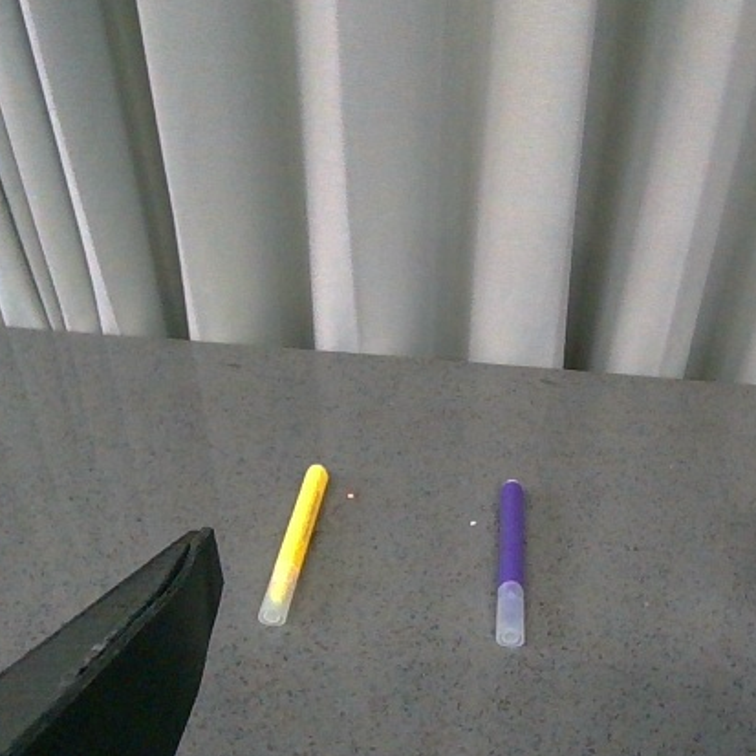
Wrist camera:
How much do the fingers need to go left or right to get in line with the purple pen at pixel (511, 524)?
3.7cm right
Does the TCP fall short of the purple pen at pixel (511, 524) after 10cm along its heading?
yes
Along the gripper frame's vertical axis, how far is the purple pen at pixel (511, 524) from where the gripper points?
23.0cm down
